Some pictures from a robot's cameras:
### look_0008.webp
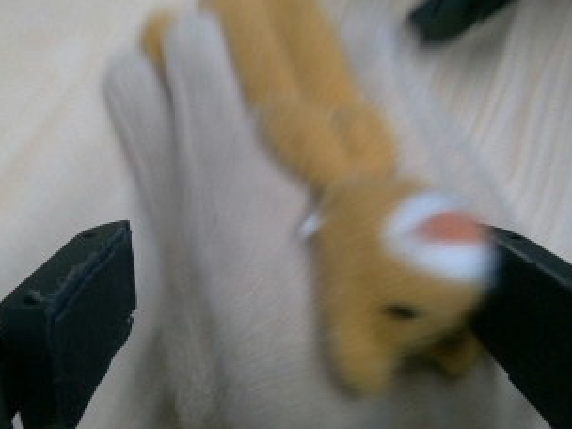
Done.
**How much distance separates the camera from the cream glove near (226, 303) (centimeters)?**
It's roughly 9.7 centimetres from the lens.

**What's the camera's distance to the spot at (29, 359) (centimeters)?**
6.0 centimetres, roughly.

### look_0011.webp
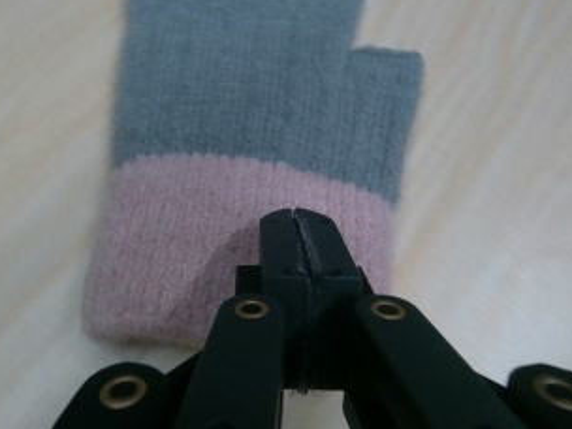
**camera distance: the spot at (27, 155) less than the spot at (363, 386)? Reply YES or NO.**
NO.

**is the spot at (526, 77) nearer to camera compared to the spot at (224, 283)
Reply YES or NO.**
NO.

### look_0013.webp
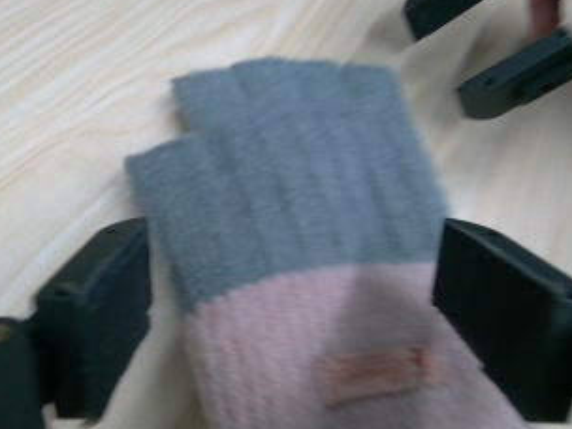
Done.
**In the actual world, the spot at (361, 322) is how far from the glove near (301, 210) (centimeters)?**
The distance is about 4.7 centimetres.

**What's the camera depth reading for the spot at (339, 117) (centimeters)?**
17.9 centimetres or so.

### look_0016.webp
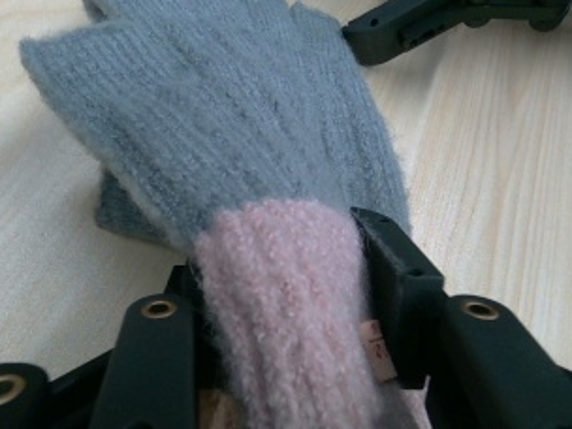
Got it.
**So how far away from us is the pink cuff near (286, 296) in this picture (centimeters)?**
It's 7.2 centimetres away.

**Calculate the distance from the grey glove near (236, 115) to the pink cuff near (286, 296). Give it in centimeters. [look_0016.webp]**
Roughly 4.2 centimetres.

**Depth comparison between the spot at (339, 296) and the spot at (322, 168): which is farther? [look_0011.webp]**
The spot at (322, 168) is the farther one.

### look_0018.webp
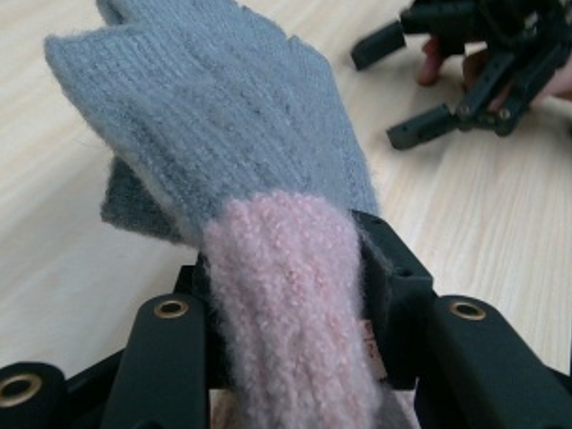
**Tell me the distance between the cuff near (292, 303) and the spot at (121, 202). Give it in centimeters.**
Looks like 5.7 centimetres.

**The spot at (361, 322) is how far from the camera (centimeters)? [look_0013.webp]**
I'd say 11.5 centimetres.

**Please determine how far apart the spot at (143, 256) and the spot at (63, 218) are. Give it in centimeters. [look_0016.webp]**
I get 2.5 centimetres.

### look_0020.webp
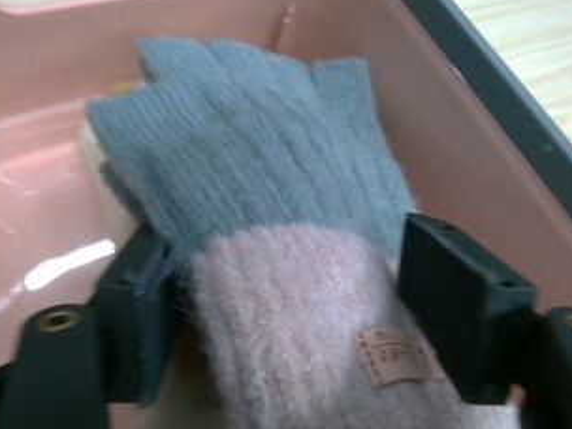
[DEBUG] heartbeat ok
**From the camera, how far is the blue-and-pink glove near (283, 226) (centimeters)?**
It's 10.0 centimetres away.

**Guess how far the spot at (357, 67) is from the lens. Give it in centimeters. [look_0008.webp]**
The spot at (357, 67) sits about 16.1 centimetres away.

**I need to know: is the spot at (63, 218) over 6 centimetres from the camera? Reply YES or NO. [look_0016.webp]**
YES.

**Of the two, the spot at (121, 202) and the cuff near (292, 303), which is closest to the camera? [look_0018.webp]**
Closer: the cuff near (292, 303)

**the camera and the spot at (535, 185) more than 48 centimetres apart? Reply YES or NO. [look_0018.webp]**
NO.

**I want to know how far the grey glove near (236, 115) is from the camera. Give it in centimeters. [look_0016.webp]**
The camera is 9.0 centimetres from the grey glove near (236, 115).

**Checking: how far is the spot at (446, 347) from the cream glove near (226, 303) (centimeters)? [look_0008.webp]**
Close to 5.3 centimetres.

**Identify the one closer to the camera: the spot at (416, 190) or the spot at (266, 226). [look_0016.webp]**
The spot at (266, 226) is nearer.

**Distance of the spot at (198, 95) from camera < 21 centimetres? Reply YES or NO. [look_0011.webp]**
YES.

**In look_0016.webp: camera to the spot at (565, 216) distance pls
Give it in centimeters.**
Its depth is about 17.9 centimetres.

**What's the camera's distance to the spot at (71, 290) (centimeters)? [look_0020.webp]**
It's 15.8 centimetres away.

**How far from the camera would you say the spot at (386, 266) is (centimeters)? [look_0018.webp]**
Looks like 8.3 centimetres.

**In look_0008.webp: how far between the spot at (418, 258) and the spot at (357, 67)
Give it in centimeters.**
Roughly 9.6 centimetres.

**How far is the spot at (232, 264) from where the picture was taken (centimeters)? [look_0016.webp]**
Somewhere near 7.4 centimetres.

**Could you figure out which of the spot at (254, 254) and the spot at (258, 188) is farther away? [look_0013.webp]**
It would be the spot at (258, 188).

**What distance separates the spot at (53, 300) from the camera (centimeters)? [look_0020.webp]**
About 15.5 centimetres.

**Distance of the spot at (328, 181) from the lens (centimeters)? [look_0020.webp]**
Somewhere near 11.6 centimetres.

